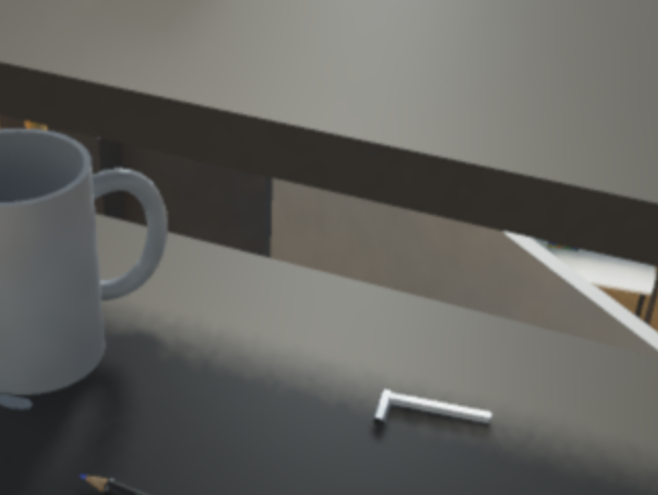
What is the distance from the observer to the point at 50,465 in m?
0.489

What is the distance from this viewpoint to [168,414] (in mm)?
521

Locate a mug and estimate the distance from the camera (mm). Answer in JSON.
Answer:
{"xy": [31, 254], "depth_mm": 488}

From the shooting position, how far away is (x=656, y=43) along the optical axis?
34.0 cm

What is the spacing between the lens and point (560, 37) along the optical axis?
341mm
